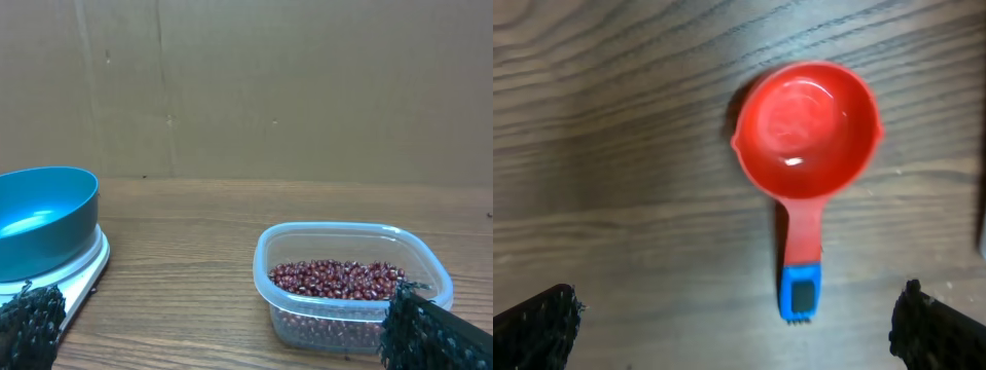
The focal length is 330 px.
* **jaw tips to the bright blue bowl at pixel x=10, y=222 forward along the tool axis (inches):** 11.1
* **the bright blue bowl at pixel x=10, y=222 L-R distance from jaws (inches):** left by 10.7
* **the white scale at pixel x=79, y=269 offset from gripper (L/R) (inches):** left by 6.4
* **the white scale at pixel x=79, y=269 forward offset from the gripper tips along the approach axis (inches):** 8.5
